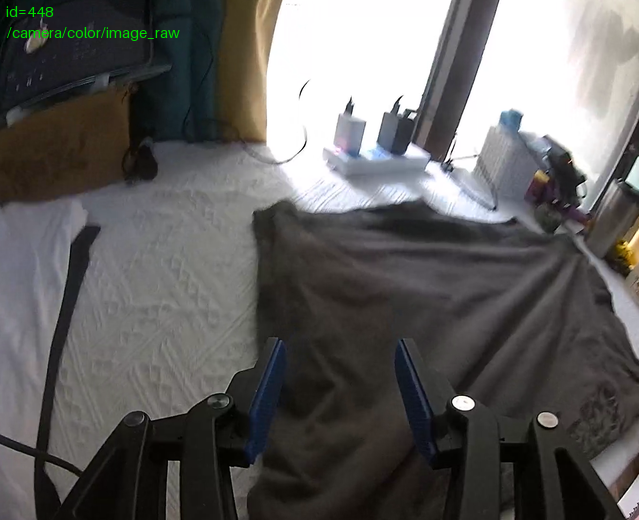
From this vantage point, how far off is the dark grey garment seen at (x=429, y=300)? About 23.9 centimeters.
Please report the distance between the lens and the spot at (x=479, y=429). About 5.8 centimeters.
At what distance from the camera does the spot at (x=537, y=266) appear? About 30.2 centimeters.
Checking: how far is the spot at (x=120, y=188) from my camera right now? About 30.1 centimeters.
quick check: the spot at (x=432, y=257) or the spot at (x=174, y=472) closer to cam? The spot at (x=174, y=472).
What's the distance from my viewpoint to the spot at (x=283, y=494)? About 11.2 centimeters.
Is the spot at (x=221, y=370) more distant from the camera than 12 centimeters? Yep.
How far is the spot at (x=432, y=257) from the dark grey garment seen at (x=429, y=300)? About 6.4 centimeters.
